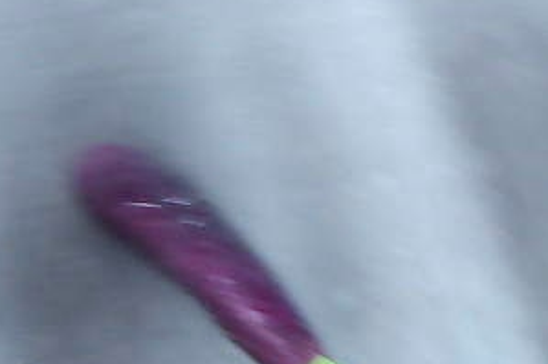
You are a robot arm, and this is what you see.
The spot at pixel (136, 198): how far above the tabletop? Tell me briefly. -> It's 3.8 cm up.
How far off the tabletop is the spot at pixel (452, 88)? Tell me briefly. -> Its height is 0.0 cm.
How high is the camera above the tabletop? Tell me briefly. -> It's 38.5 cm up.
